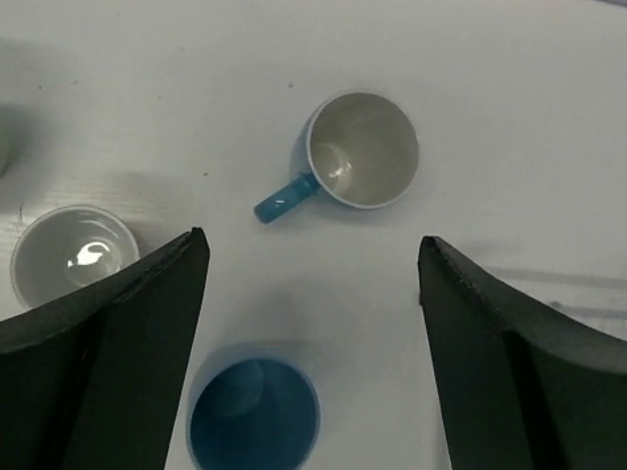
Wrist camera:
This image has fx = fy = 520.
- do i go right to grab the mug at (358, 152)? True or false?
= True
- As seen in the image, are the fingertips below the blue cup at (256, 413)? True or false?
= False
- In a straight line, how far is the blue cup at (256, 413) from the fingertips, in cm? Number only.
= 28.6
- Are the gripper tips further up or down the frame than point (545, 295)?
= Up
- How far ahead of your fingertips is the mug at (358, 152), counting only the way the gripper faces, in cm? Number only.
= 20.6
